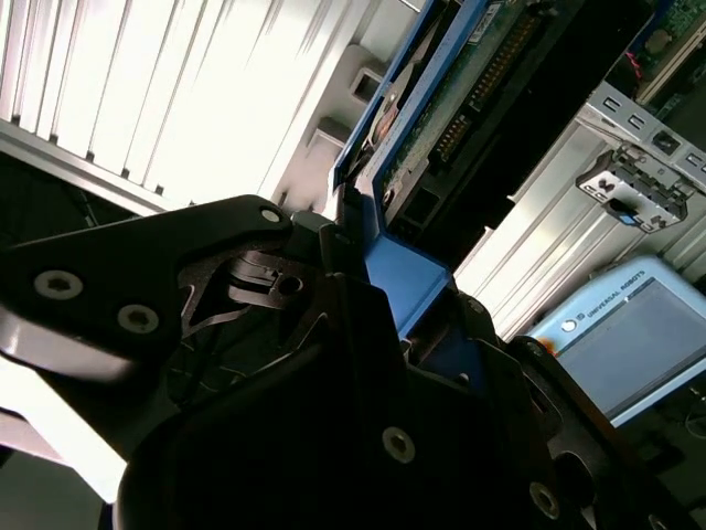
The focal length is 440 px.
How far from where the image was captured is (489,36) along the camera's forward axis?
0.399 ft

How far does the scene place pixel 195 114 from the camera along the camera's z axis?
0.46m

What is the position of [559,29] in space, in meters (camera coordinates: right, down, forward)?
(0.051, -0.057, 0.105)

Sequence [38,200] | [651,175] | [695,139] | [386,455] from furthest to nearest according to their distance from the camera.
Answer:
[38,200] → [695,139] → [651,175] → [386,455]

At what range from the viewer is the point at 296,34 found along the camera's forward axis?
41.6cm

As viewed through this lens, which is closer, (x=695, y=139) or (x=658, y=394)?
(x=695, y=139)

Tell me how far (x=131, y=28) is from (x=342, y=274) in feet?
1.46

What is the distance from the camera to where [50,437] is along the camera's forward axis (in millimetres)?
70

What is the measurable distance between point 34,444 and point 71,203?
5.199ft

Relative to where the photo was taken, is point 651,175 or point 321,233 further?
point 651,175

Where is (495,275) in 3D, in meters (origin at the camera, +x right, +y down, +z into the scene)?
(0.181, 0.016, 0.547)

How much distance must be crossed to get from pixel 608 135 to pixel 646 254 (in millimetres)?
191

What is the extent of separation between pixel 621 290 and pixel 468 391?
0.51 meters

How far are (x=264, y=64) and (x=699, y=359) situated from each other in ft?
2.17

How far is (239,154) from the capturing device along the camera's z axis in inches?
18.71

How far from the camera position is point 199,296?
0.10m

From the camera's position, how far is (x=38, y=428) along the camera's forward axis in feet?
0.23

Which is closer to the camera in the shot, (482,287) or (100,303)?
(100,303)

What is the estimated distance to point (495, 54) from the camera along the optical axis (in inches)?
4.56

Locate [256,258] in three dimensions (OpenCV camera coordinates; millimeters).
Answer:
(-23, -1, 105)

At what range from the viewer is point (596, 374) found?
582 millimetres

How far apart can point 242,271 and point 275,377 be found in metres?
0.04

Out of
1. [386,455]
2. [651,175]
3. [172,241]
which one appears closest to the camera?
[386,455]
